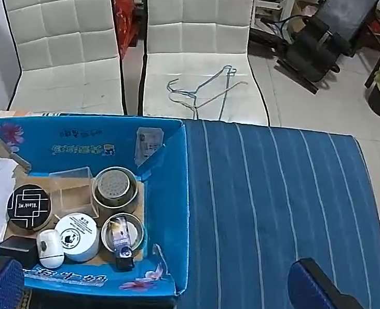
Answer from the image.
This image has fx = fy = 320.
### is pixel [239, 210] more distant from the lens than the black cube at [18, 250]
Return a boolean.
True

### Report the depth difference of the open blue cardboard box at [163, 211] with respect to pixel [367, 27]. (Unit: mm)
-1287

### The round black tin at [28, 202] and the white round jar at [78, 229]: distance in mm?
101

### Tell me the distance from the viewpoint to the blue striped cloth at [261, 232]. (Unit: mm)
508

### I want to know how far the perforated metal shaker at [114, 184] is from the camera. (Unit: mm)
460

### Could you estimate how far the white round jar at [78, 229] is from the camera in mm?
438

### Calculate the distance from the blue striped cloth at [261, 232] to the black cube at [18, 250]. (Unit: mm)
377

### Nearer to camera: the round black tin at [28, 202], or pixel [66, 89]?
round black tin at [28, 202]

